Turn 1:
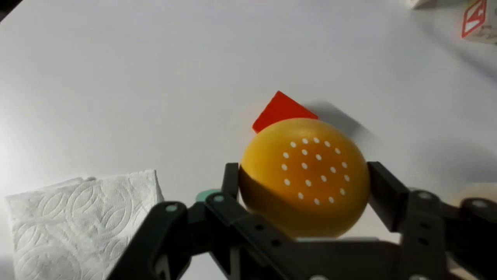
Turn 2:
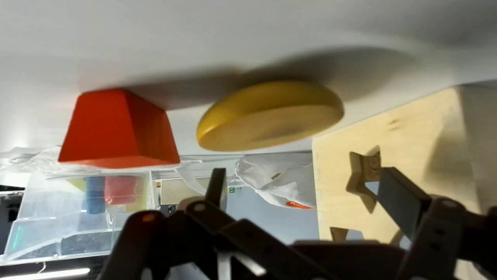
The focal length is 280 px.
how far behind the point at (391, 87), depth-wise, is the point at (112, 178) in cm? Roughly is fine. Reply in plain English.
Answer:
Looks like 28 cm.
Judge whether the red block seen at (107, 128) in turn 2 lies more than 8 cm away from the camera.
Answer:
yes
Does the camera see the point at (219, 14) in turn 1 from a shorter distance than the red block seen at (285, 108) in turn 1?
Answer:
no
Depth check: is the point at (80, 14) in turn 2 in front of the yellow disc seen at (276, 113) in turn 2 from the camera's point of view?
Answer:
yes
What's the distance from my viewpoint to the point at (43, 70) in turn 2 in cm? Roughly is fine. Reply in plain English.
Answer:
It's roughly 11 cm from the lens.
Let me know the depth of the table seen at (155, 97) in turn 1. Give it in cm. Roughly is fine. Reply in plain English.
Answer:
About 28 cm from the camera.
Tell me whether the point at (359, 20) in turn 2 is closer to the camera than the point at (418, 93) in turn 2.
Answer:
yes
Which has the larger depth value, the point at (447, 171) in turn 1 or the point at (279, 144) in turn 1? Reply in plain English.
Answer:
the point at (447, 171) in turn 1
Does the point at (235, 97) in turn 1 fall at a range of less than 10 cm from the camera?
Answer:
no
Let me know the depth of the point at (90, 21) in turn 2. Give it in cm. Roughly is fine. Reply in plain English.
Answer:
Around 8 cm.
